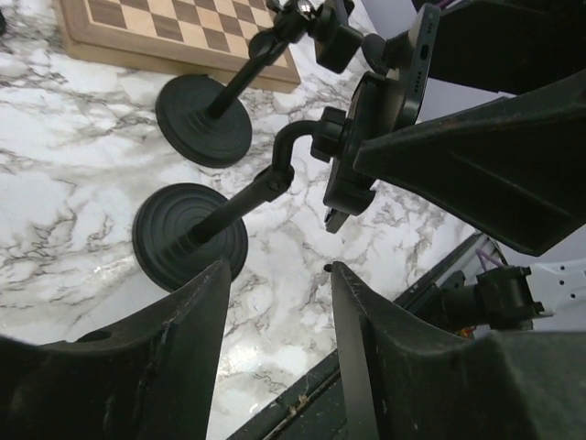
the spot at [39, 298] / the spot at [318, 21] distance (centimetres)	29.6
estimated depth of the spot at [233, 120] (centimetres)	41.2
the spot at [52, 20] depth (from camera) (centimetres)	33.4
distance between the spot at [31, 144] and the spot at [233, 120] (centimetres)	19.7
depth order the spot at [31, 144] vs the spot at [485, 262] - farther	spot at [485, 262]
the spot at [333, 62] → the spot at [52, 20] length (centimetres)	27.2
